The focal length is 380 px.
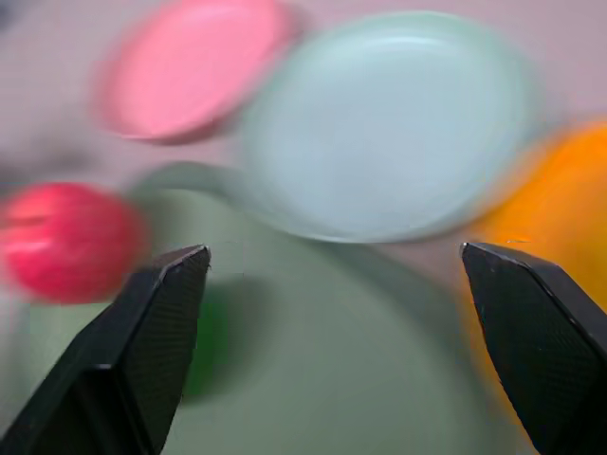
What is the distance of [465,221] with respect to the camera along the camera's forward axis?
197 mm

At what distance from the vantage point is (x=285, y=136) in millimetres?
262

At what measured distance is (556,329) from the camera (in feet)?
0.211

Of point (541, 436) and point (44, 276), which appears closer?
point (541, 436)

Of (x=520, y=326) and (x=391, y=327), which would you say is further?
(x=391, y=327)

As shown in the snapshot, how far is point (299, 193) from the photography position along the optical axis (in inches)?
9.24

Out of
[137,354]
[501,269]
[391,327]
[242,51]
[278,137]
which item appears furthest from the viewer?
[242,51]

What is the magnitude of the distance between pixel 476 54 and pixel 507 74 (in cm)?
2.9

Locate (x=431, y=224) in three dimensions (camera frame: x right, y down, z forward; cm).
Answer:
(7.1, -0.1, 20.1)

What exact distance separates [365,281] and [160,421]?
14.5 cm

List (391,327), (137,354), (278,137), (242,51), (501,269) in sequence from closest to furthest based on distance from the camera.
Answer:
(137,354) → (501,269) → (391,327) → (278,137) → (242,51)

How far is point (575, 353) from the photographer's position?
6.0 centimetres

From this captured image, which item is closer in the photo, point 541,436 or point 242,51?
point 541,436

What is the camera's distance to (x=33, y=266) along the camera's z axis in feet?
0.665

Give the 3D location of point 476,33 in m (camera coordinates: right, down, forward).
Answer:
(0.116, -0.125, 0.242)

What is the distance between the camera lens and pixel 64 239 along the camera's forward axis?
0.665ft

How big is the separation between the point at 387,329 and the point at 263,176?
0.126 m

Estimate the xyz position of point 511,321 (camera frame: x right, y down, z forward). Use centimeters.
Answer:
(4.4, 2.0, 7.7)

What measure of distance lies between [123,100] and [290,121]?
180 mm

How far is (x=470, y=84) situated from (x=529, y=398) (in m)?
0.215

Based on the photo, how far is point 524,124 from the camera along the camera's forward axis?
0.198m

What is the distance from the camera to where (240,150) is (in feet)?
0.893

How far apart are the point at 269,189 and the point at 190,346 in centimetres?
16.7
